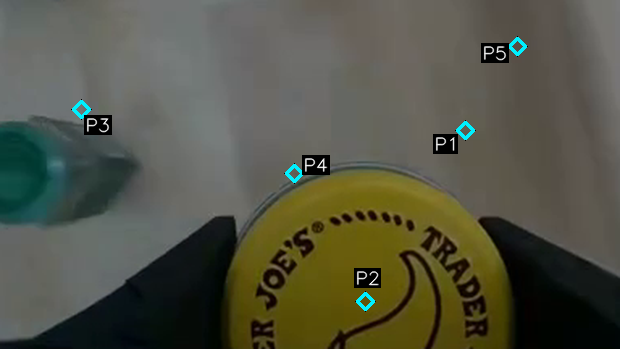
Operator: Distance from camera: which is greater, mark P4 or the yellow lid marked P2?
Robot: Mark P4.
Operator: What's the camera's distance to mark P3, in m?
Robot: Approx. 0.329 metres.
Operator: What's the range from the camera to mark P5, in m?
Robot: Approx. 0.346 metres.
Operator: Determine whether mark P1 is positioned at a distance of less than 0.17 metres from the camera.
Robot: No.
